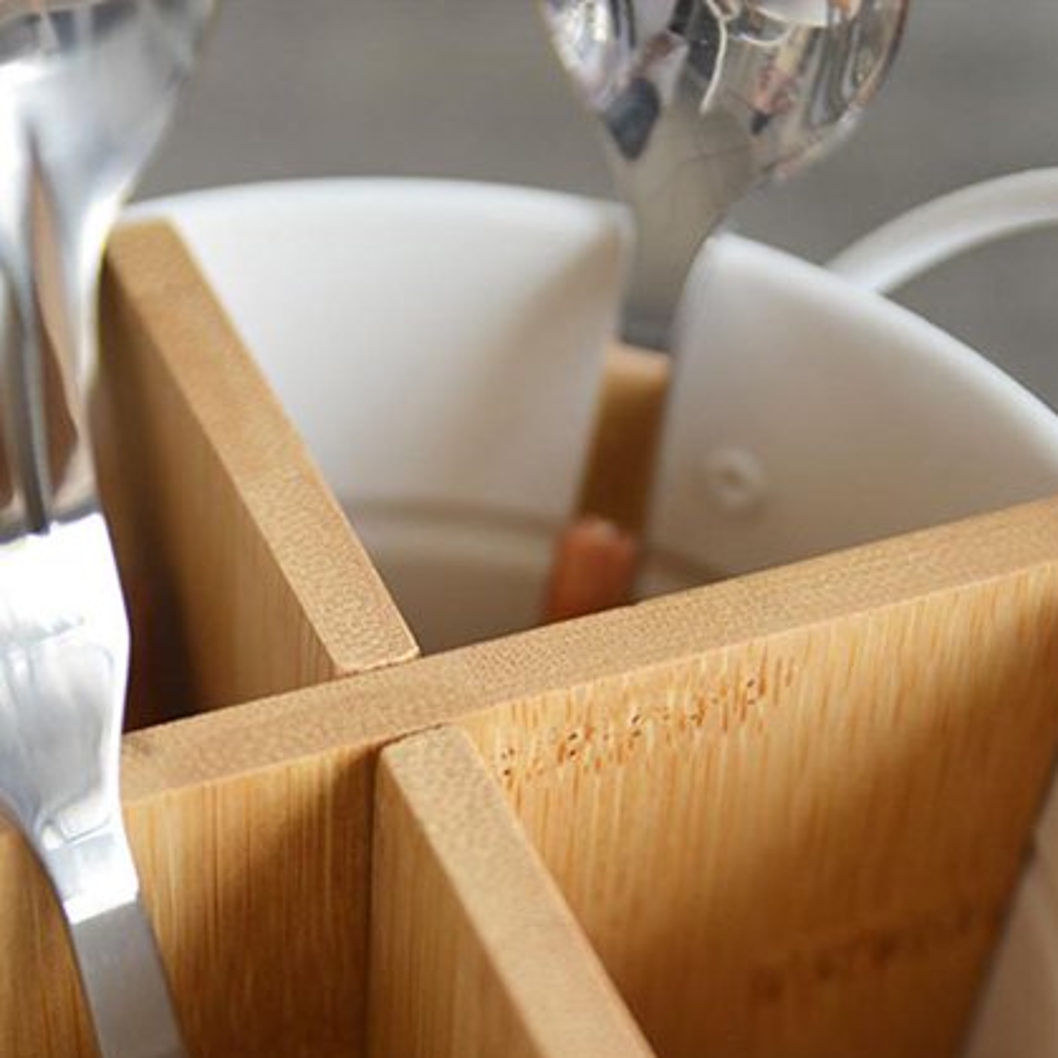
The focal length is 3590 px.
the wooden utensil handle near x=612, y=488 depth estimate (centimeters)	35
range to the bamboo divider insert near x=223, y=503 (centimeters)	31
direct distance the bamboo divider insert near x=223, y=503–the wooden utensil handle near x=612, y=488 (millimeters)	50
